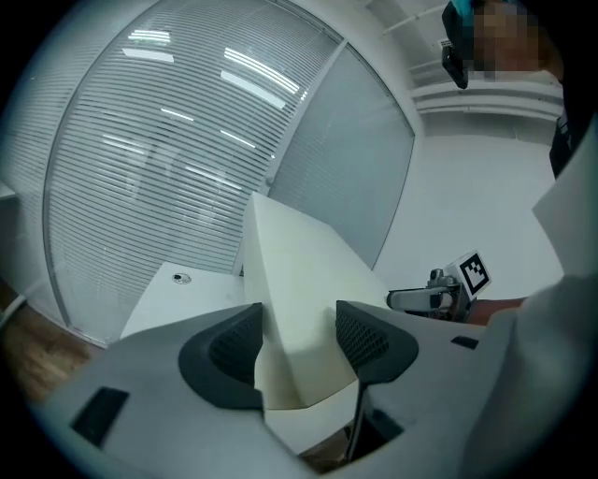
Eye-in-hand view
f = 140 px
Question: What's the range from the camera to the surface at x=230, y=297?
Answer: 437 mm.

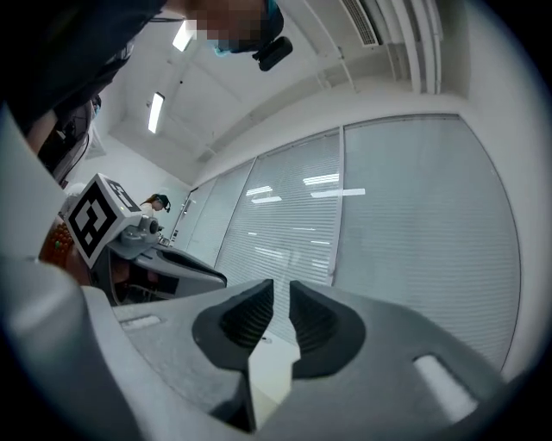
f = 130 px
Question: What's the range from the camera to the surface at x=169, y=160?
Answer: 3177 mm.

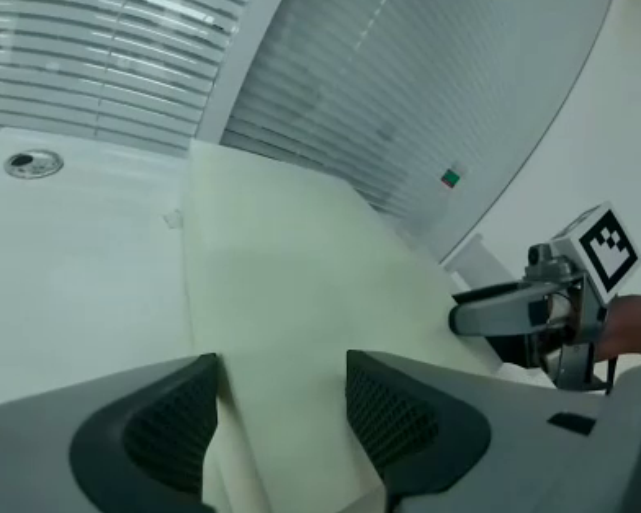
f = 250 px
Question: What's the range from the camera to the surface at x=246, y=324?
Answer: 99 mm.

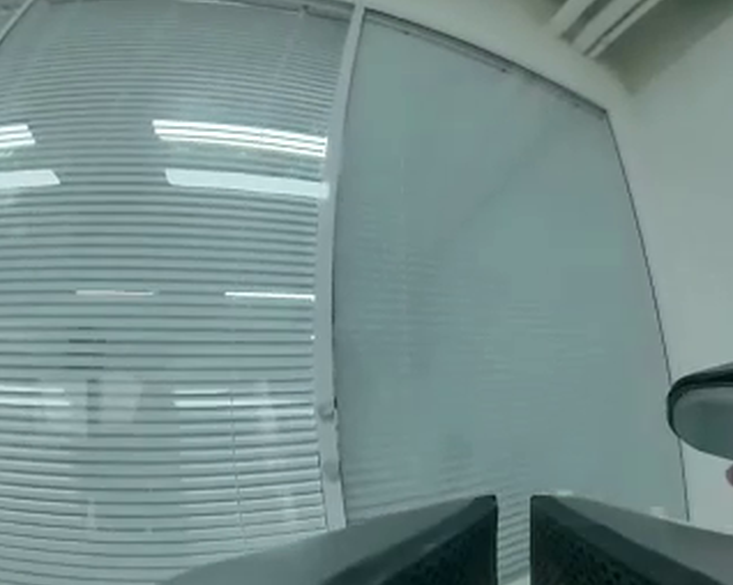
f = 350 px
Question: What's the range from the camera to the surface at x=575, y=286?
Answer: 920 mm.

